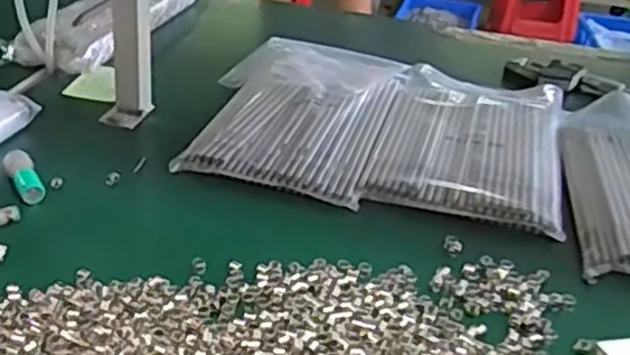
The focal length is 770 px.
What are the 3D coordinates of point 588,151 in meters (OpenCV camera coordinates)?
(0.288, -0.027, 0.834)

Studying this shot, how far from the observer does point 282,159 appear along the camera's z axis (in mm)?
761

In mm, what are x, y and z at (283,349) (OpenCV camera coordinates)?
(-22, 119, 532)

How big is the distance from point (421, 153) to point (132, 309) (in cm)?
36.7

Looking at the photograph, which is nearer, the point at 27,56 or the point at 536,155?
the point at 536,155

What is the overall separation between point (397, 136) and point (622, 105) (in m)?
0.293

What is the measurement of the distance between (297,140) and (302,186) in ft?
0.235

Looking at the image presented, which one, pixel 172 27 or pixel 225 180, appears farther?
pixel 172 27

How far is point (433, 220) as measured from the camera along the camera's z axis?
71.1 centimetres

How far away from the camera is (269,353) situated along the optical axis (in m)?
0.523

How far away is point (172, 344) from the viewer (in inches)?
20.22

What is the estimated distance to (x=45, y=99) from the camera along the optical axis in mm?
900

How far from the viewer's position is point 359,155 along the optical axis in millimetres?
785

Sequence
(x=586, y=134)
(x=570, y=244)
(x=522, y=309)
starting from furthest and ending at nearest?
(x=586, y=134) → (x=570, y=244) → (x=522, y=309)

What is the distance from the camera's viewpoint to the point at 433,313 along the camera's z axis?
586 mm

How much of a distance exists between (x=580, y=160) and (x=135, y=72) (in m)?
0.480

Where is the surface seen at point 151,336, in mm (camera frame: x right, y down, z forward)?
(-112, 109, 522)

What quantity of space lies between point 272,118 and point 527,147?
0.271 metres

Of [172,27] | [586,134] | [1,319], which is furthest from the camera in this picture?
[172,27]

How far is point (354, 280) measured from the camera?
61.4cm

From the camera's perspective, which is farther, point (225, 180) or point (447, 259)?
point (225, 180)

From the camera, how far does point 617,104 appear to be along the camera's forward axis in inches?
36.65

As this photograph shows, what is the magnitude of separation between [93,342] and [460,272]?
30.1 cm
